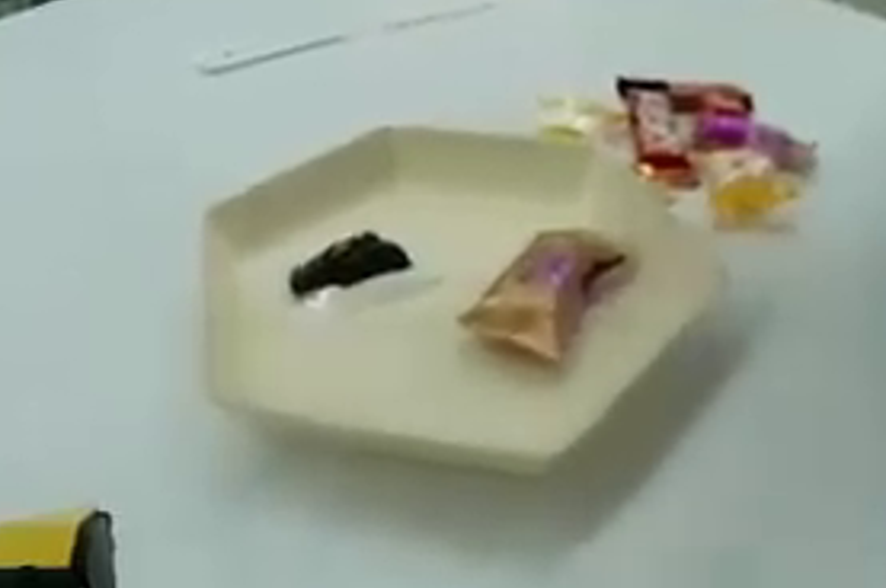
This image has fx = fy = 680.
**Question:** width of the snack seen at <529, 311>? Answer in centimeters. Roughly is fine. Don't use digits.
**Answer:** four centimetres

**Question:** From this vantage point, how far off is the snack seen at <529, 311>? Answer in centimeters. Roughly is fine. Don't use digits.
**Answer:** twenty-five centimetres

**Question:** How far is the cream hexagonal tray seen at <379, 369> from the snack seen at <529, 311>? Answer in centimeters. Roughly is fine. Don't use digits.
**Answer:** six centimetres

